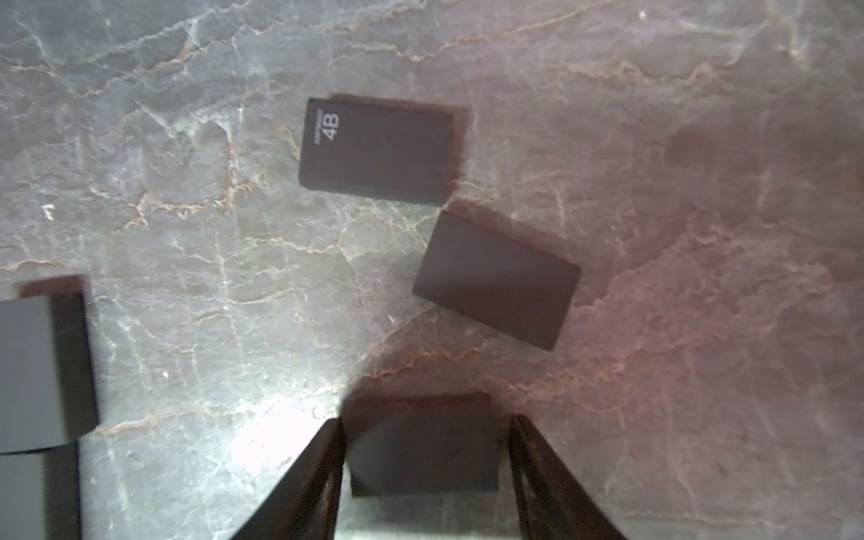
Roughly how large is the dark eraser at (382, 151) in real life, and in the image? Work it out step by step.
True size ≈ 4.4 cm
Endpoints: (302, 142), (449, 160)
Size in the image = √((449 − 302)² + (160 − 142)²) = 148 px
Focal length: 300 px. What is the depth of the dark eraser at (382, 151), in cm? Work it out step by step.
Distance = focal length × true size / size in the image = 300 × 4.4 / 148 = 8.9 cm
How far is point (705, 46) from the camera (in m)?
0.10
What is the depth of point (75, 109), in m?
0.10
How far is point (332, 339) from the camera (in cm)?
10.0
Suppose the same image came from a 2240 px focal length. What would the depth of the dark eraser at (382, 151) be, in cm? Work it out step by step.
Distance = focal length × true size / size in the image = 2240 × 4.4 / 148 = 66.6 cm
